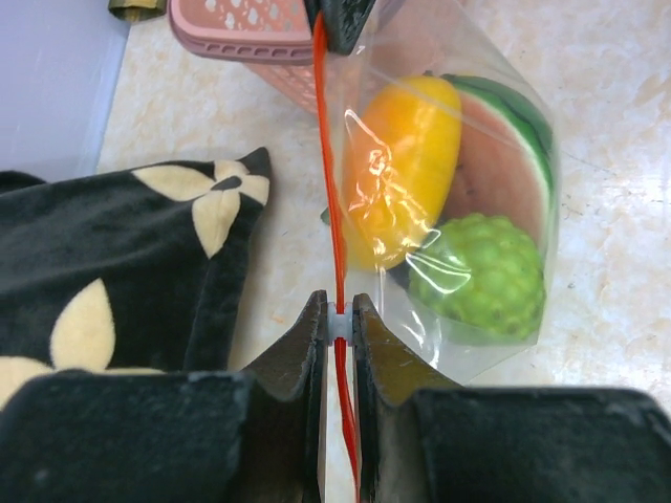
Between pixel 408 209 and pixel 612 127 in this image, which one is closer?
pixel 408 209

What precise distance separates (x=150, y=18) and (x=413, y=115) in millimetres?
571

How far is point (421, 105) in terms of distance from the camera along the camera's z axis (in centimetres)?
22.4

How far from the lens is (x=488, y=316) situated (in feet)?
0.713

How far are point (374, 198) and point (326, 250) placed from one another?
0.203m

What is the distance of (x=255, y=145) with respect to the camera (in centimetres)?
48.0

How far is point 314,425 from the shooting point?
0.089 meters

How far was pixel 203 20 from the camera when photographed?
0.332 m

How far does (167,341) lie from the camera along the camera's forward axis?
1.159 feet

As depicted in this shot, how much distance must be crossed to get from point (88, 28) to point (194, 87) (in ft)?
0.711

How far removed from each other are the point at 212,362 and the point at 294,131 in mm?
261

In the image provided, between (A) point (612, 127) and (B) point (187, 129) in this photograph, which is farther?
(B) point (187, 129)

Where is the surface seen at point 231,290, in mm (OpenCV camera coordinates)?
(-102, 36, 380)

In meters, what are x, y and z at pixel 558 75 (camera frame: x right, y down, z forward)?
(0.191, -0.155, 0.357)

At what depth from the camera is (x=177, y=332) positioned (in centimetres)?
35.9

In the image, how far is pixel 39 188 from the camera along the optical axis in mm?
380

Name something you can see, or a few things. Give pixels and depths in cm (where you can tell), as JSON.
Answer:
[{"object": "slider", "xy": [339, 325], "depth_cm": 13.9}, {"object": "zipper", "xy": [330, 188]}]

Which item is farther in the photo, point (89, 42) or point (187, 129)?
point (89, 42)
